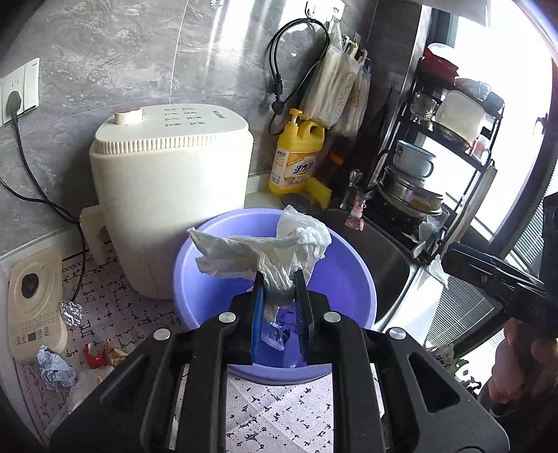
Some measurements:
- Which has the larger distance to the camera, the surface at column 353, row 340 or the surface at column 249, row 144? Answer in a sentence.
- My answer is the surface at column 249, row 144.
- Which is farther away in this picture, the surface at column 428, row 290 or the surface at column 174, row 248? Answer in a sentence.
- The surface at column 428, row 290 is further away.
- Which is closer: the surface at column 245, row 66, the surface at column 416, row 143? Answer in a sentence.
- The surface at column 245, row 66 is closest.
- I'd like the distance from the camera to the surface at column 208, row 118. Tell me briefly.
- 0.229 metres from the camera.
